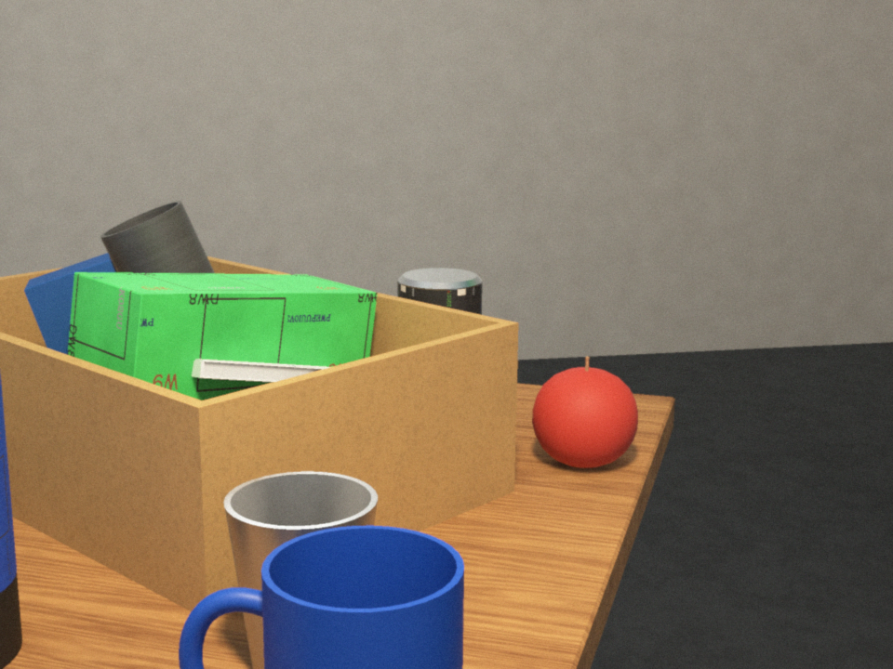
In this picture, how far from the camera is the spot at pixel [489, 101] (metres)?
3.36

Which one is deeper in the image, the spot at pixel [690, 374] or the box seen at [215, 324]?
spot at pixel [690, 374]

The spot at pixel [235, 515] is how far from the camera (metres)?
0.57

Report the depth value at the spot at pixel [357, 94]. (Unit: metres)
3.28

Camera-to-spot at pixel [250, 538] range (metres)?
0.57

